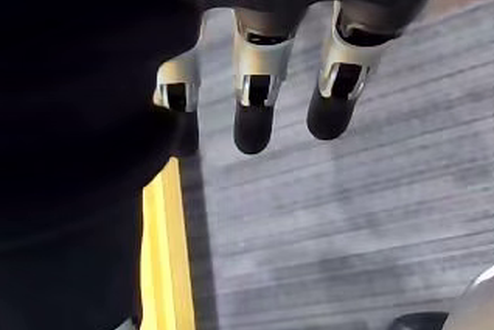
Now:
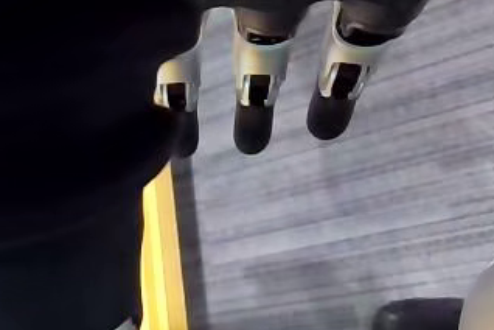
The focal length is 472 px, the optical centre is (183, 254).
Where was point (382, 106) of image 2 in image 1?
[397, 118]
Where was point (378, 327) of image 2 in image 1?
out of view
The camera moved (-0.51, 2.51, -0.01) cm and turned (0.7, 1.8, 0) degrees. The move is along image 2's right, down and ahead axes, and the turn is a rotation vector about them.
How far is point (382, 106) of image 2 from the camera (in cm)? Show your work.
In image 1: (397, 118)
Lens distortion: small
Without the rotation = (397, 118) rotated by (-0.7, -1.8, 0) degrees = (379, 126)
Parallax in y = 126 - 106 = 20 px
Pixels from centre = 126 - 254 = -128 px
Depth = (focal length * move down - pixels from centre * move ahead) / parallax = (472 * 2.51 - (-128) * (-0.01)) / 20 = (1184.72 - 1.28) / 20 = 1183.44 / 20 = 59.2 cm
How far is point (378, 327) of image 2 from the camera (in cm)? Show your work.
In image 1: out of view, so can't triangulate
Depth by eye: about 56.6 cm
